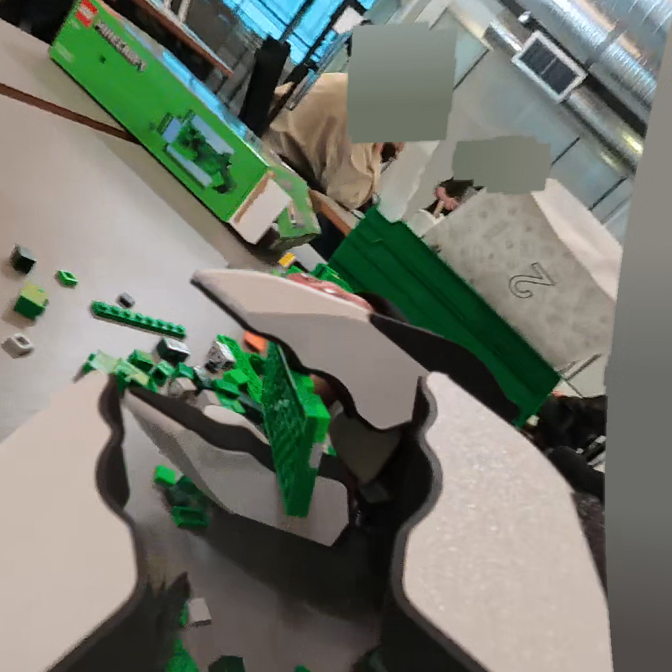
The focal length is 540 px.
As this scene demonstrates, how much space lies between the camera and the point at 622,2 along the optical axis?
4661 millimetres

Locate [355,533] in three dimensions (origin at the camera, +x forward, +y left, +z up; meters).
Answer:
(0.200, -0.006, -0.076)

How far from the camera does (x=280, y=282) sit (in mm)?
172

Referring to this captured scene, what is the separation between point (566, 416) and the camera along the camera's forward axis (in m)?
4.089

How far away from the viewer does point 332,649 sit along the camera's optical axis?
206 mm

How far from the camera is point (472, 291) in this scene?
61.3 cm

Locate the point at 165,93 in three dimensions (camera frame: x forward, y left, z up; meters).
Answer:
(0.590, 0.183, 0.246)

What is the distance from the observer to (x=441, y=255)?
2.016 feet

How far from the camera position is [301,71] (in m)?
1.991

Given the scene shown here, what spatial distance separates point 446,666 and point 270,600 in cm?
15.6

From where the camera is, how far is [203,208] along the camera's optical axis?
595mm

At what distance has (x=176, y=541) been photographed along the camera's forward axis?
18.7 cm

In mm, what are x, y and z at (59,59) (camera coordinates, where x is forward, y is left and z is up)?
(598, 302, 290)

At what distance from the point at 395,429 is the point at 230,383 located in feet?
0.433
